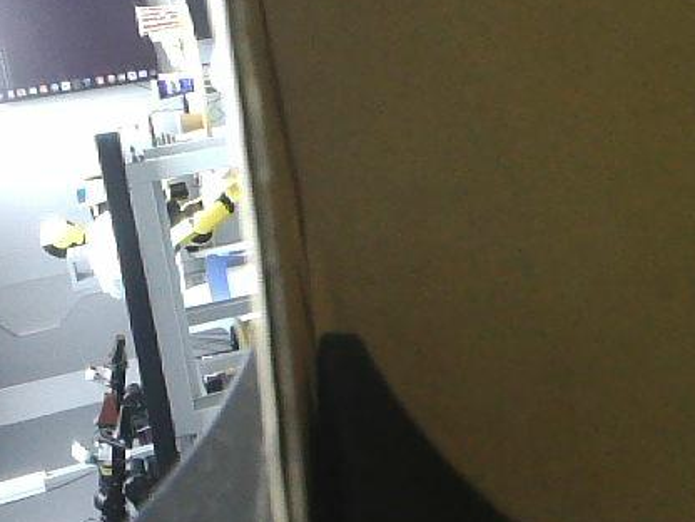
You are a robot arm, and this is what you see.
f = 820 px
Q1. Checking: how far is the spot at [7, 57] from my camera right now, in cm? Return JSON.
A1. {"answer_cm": 420.4}

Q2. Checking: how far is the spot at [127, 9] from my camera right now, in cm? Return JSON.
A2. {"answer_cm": 431.3}

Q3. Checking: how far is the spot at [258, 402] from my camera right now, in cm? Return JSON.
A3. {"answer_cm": 9.7}

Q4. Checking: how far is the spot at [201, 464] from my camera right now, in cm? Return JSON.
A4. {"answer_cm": 8.5}

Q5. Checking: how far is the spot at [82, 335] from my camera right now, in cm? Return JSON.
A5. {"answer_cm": 483.1}

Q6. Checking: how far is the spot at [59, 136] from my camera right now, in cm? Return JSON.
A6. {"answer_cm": 443.5}

